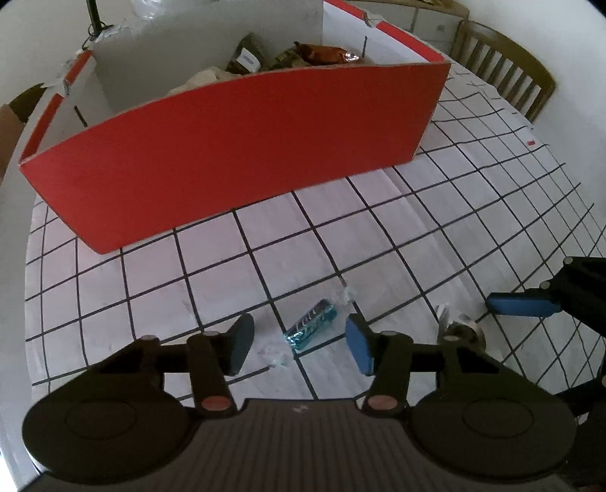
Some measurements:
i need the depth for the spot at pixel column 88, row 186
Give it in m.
Estimated at 0.124 m.
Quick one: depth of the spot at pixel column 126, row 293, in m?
I'd estimate 0.171 m.
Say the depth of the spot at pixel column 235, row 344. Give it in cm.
Close to 10.5 cm.
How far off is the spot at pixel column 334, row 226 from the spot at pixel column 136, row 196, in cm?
13.5 cm or so.
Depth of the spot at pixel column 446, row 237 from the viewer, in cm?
Somewhere near 20.0 cm.
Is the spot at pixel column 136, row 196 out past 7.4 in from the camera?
no
